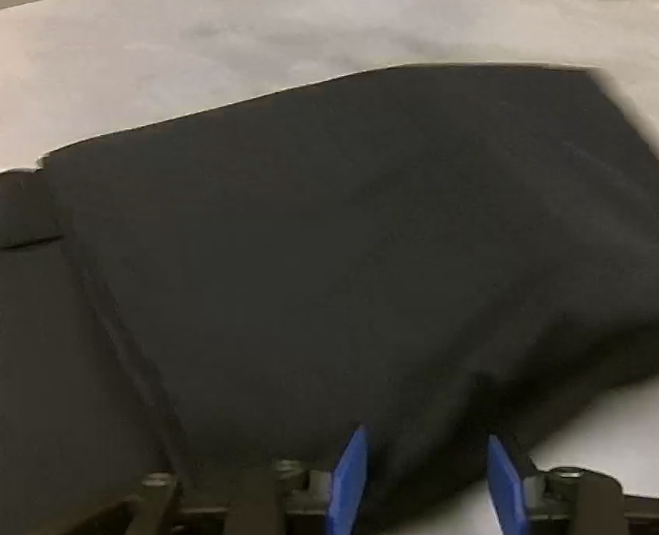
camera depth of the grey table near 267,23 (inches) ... 17.2
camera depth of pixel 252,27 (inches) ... 16.9
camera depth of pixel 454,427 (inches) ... 6.6
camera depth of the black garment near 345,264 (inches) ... 8.4
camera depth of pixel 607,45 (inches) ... 19.4
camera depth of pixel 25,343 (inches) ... 7.4
